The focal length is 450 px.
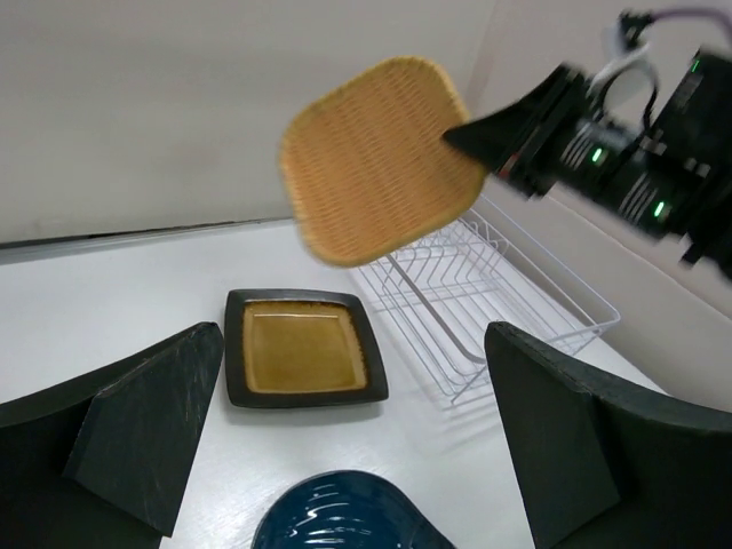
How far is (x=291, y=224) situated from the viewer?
0.825 m

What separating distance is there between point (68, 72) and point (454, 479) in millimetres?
665

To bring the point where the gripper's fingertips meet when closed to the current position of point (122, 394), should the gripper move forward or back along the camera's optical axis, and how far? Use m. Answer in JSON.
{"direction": "back", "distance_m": 0.058}

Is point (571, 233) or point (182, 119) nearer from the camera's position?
point (182, 119)

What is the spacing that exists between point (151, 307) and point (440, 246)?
1.778ft

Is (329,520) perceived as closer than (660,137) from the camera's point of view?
No

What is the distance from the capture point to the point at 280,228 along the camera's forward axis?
806mm

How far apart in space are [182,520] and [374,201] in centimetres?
34.7

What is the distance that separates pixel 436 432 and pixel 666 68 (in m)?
0.645

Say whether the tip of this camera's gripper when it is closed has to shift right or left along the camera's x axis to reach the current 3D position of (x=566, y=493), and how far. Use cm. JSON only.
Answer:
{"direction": "right", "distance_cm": 4.7}

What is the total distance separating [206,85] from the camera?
0.636 m

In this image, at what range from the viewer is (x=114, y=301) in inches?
22.68

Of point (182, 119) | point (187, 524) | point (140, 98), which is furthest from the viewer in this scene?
point (182, 119)

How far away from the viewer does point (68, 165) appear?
59.4 cm

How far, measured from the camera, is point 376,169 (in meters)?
0.449

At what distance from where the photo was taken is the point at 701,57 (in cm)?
27.4

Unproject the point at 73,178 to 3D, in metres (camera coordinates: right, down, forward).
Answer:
(-0.406, -0.140, 0.607)

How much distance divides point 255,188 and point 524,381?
739 millimetres

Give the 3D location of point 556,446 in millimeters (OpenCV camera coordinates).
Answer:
(41, 36, 97)

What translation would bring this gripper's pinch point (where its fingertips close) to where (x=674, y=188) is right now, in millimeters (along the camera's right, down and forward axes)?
(214, -79, 152)

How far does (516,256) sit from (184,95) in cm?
69.8

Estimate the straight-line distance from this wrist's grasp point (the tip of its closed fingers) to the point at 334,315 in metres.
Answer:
0.503

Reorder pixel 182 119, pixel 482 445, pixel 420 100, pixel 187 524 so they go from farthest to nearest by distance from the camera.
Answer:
1. pixel 182 119
2. pixel 482 445
3. pixel 420 100
4. pixel 187 524

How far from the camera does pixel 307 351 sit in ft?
1.933

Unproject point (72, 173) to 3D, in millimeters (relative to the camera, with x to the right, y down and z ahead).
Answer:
(-404, -147, 603)

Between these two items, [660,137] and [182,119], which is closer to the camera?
[660,137]

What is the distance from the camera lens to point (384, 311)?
0.708 meters
